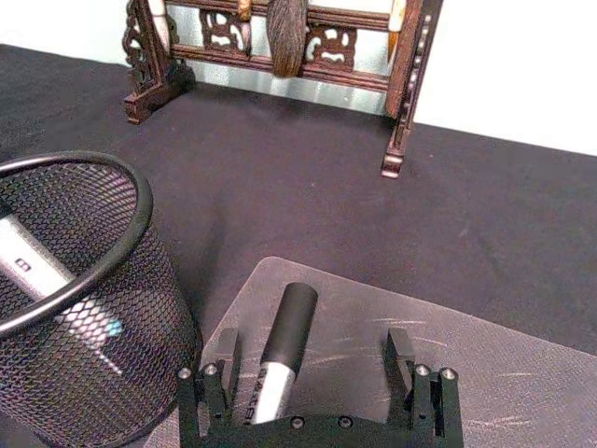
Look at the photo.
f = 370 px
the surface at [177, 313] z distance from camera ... 16.2 cm.
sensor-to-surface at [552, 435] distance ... 16.0 cm.
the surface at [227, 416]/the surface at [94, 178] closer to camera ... The surface at [227, 416].
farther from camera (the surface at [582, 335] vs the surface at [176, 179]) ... The surface at [176, 179].
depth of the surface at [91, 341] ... 11.6 cm.
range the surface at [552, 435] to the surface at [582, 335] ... 6.3 cm.
